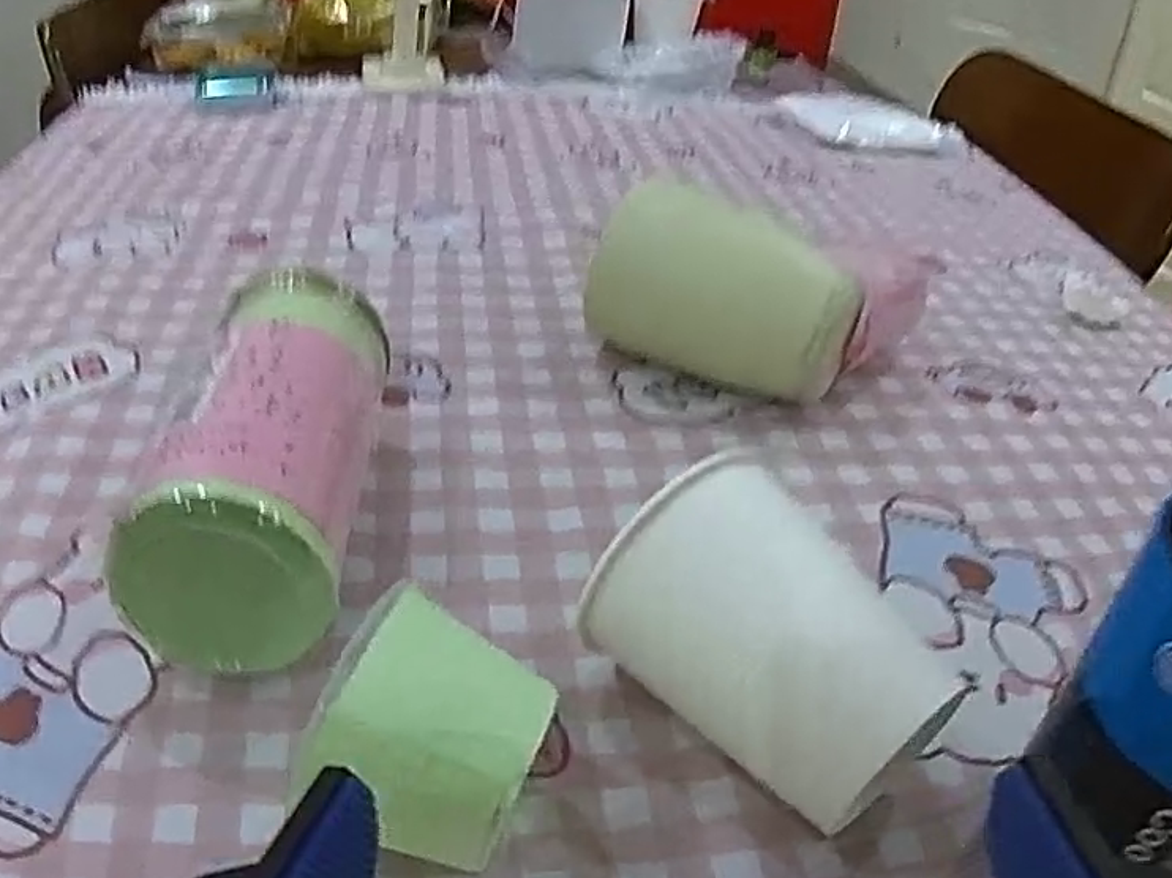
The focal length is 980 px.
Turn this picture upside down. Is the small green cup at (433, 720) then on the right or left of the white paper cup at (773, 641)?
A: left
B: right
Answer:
B
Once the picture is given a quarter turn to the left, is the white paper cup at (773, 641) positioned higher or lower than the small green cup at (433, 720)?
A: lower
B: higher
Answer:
B
